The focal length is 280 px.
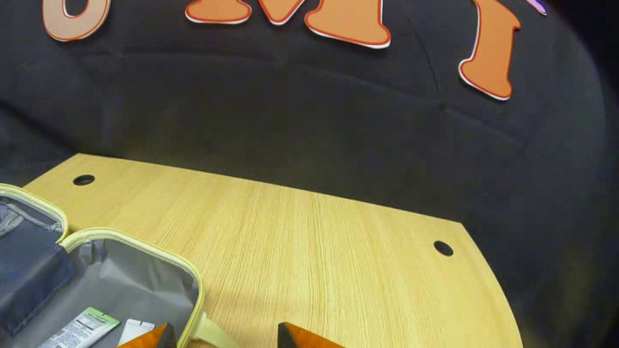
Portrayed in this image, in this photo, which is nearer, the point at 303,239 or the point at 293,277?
the point at 293,277

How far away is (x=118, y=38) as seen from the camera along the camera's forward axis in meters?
0.417

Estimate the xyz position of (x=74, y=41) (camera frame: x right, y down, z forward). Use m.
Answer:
(-0.487, -0.389, 0.399)

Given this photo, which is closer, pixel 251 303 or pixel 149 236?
pixel 251 303

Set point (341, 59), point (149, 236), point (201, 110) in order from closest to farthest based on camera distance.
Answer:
1. point (149, 236)
2. point (341, 59)
3. point (201, 110)

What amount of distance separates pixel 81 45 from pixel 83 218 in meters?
0.461

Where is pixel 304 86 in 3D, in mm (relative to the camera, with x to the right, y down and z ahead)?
(0, -189, 513)

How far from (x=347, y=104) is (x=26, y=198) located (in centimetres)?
63.3

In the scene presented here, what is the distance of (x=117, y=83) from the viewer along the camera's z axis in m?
0.480

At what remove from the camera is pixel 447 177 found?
623mm

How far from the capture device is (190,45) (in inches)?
17.69

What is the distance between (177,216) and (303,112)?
33.6 centimetres

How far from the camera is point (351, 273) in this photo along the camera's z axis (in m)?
0.449

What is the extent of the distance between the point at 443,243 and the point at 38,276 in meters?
0.776

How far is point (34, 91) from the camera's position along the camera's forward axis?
44.6cm

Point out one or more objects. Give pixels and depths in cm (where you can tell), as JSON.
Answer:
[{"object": "table", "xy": [322, 255], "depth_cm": 47.4}, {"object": "skincare tube", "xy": [65, 341], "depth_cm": 16.5}, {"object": "suitcase", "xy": [11, 272]}, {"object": "wooden bench", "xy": [357, 263], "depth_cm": 47.6}]

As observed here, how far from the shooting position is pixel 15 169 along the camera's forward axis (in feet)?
1.556

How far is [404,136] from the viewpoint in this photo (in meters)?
0.569
